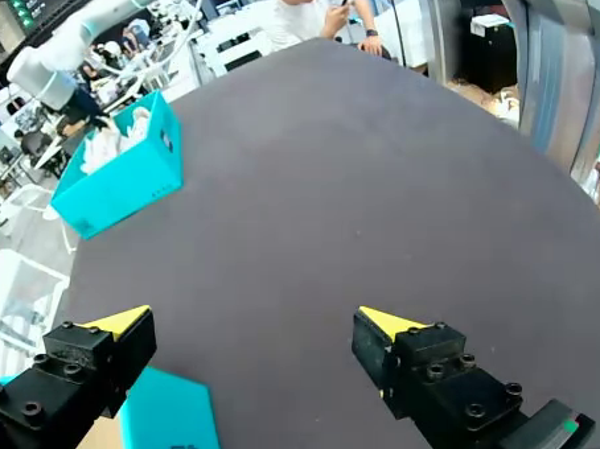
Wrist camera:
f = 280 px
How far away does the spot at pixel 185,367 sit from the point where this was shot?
30.5 cm.
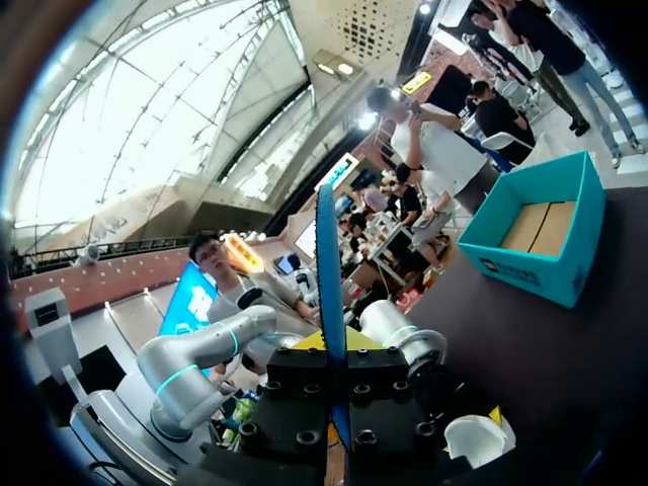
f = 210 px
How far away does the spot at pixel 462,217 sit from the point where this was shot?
225.5 cm.
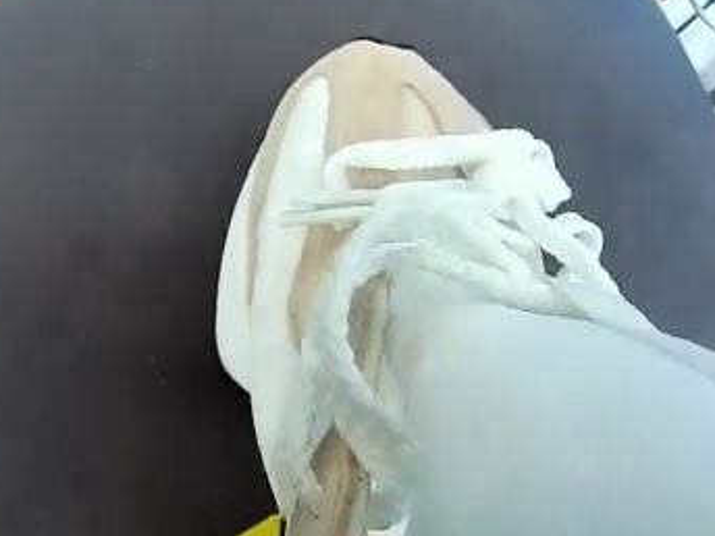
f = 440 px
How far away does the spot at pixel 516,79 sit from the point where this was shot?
23.6 cm.
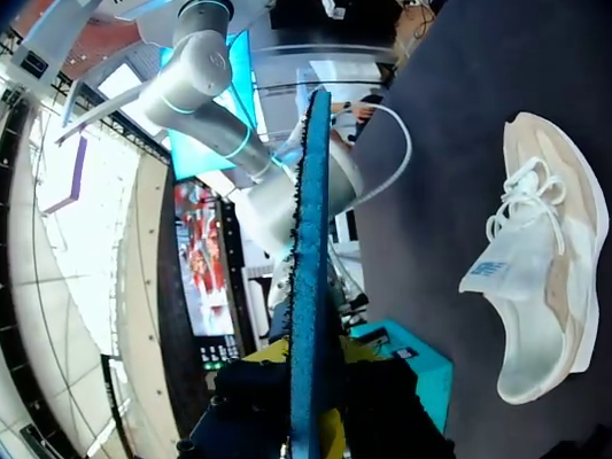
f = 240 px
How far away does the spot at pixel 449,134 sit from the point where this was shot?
34.2 cm.
